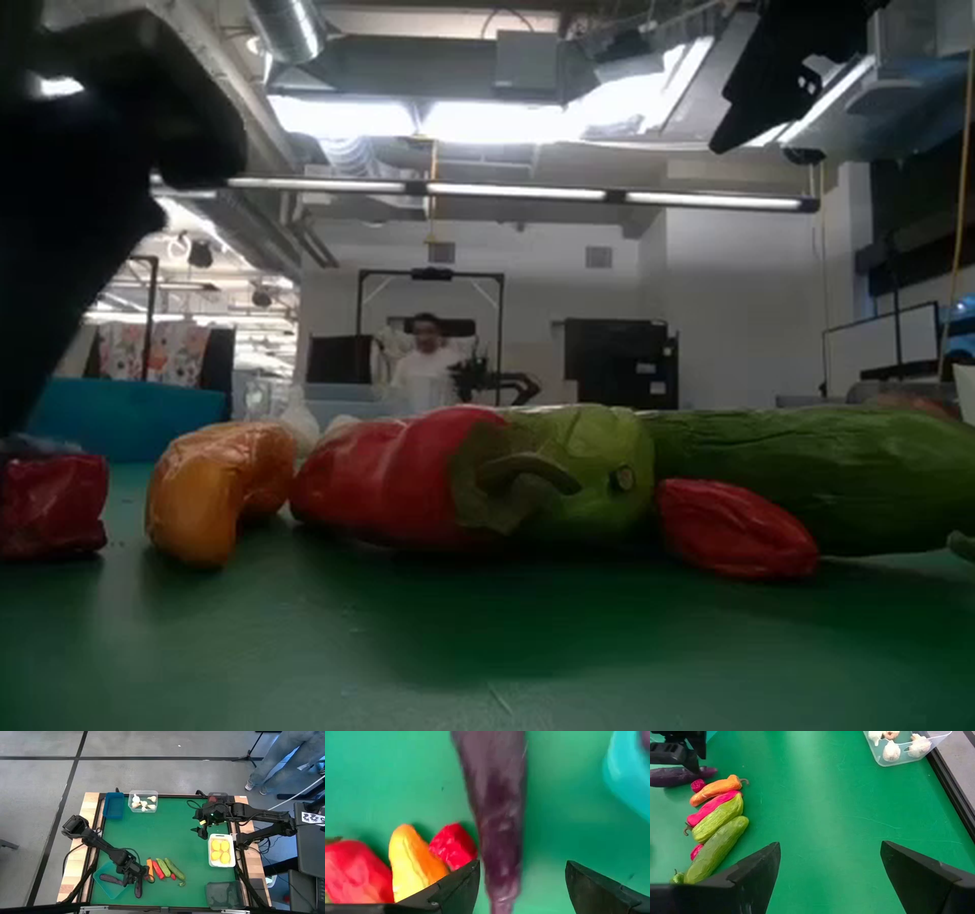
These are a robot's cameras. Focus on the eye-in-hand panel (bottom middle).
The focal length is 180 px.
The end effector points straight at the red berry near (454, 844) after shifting 1.8 in left and 0.3 in up.
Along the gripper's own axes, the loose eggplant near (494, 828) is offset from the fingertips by 0.7 in left, 0.9 in up and 0.2 in forward.
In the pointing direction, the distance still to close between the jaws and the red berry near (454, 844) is 0.7 in.
